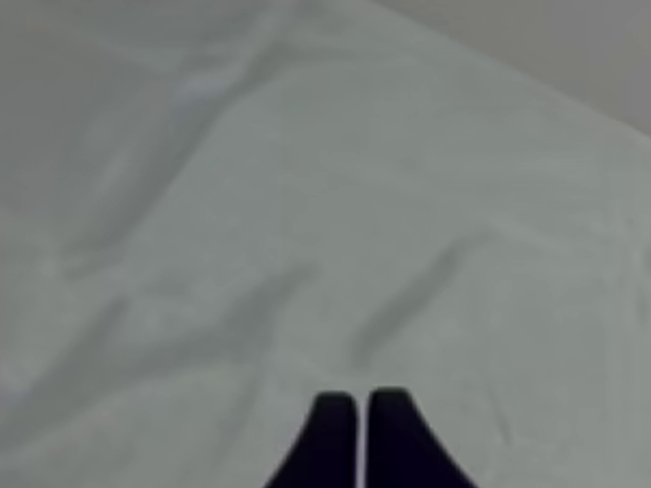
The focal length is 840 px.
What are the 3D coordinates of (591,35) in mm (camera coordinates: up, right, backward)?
(167, 214, -639)

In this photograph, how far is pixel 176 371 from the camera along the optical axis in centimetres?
35.2

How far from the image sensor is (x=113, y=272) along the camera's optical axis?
384mm

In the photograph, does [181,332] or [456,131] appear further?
[456,131]

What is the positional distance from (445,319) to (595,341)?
93 mm

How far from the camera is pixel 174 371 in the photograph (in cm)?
35.1

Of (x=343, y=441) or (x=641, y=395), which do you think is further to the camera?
(x=641, y=395)

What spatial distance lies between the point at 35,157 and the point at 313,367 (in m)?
0.185

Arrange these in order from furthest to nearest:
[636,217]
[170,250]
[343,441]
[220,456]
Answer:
[636,217] → [170,250] → [220,456] → [343,441]

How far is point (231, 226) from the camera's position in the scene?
43.0 cm

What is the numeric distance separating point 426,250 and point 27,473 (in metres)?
0.252

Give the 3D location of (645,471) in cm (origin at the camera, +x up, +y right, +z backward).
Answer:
(-11.5, 15.9, -38.7)

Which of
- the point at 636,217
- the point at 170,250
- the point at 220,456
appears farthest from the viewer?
the point at 636,217

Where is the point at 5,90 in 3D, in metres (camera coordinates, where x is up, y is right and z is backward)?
(0.088, -0.186, -0.457)

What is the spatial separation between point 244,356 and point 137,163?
5.33 inches

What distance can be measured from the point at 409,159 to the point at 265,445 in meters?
0.245

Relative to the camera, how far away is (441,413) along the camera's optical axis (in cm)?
38.1

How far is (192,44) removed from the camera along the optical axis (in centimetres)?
54.4

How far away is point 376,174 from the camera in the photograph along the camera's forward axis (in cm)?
50.0

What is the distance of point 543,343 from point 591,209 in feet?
0.501

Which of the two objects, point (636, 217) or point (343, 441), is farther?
point (636, 217)

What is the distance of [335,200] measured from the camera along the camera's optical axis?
47.1 cm

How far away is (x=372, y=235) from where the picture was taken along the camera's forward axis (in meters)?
0.458
